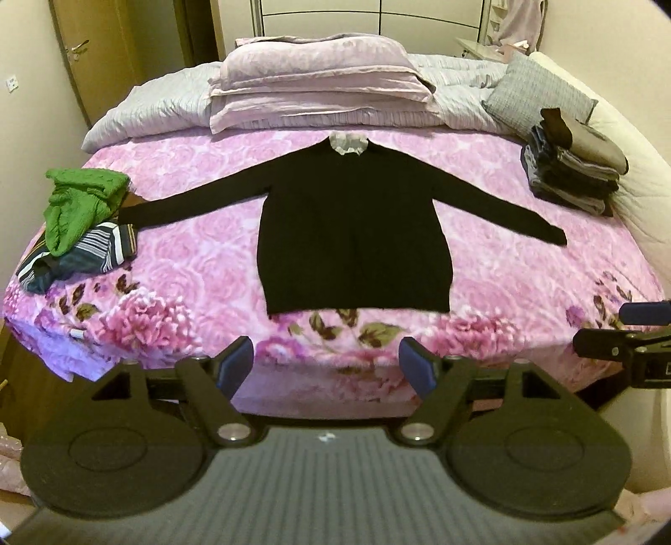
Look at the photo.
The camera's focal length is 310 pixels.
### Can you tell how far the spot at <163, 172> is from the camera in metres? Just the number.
0.877

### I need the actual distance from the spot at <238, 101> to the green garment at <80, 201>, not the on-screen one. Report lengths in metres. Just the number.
0.600

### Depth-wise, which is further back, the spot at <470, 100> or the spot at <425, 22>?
spot at <425, 22>

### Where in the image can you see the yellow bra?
No yellow bra in this image.

